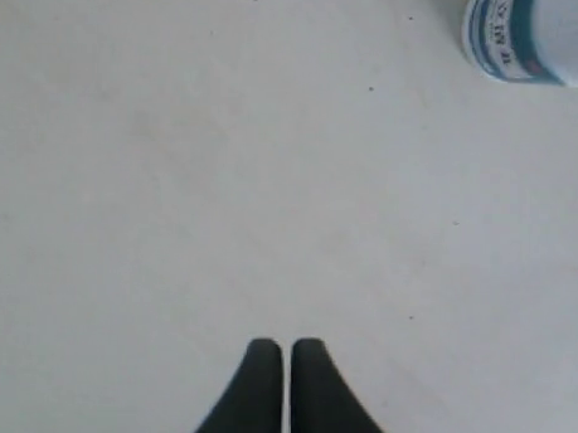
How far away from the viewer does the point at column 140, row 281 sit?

21.8 cm

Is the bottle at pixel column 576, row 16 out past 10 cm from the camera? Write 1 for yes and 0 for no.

1

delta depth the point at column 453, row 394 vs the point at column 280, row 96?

3.2 cm

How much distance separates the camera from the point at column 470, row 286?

23.3 cm

